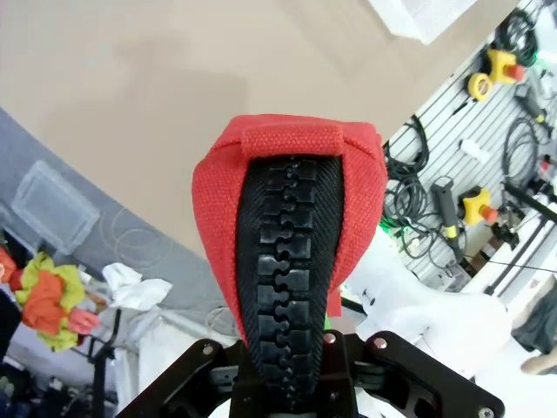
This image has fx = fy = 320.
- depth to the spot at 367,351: 9.7 centimeters
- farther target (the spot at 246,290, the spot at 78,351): the spot at 78,351
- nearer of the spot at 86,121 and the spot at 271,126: the spot at 271,126
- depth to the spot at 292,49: 35.3 centimeters
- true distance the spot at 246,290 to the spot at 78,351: 184.7 centimeters
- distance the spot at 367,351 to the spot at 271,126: 7.9 centimeters
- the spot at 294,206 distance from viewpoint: 7.8 centimeters
